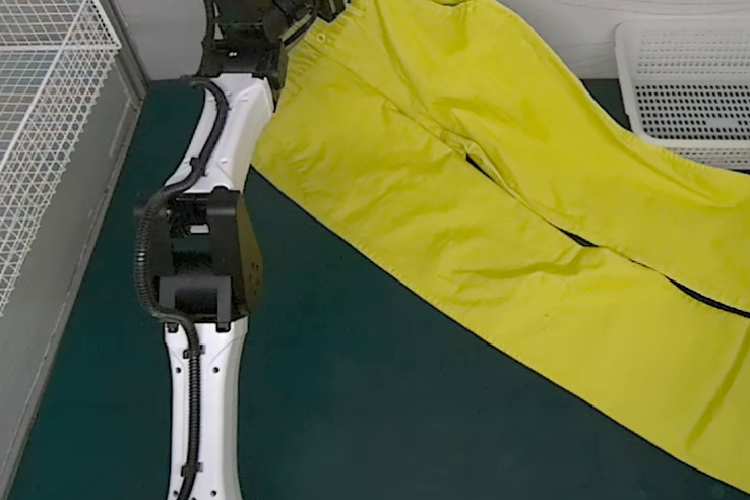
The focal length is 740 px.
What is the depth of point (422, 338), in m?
0.964
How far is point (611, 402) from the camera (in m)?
0.892
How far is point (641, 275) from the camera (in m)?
1.000
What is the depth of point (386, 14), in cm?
98.0
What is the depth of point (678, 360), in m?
0.941
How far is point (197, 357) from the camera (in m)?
0.667
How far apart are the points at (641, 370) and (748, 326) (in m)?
0.145
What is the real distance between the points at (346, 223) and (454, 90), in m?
0.245
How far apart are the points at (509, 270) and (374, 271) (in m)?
0.185
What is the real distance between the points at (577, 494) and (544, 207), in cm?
38.7
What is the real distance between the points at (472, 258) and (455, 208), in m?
0.083
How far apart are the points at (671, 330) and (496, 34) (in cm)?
45.4
